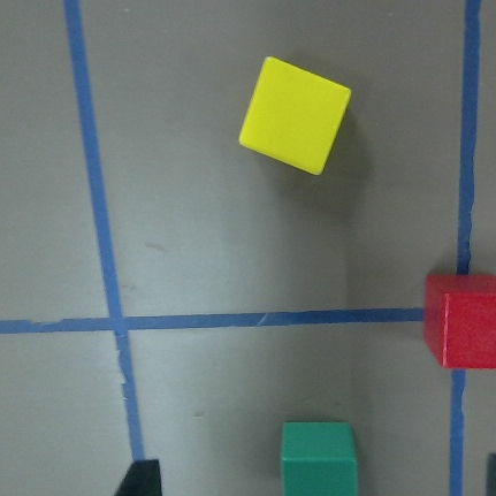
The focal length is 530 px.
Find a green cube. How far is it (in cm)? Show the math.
Pixel: (317, 455)
Edges: (282, 473), (357, 473)
Apparent span = 357 - 282 = 75 px
Physical span ≈ 4.9 cm
Distance = focal length × physical span / apparent span = 530 × 4.9 / 75 = 34.6 cm
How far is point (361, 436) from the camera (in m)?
0.40
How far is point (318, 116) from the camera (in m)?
0.29
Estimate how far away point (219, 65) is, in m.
0.34
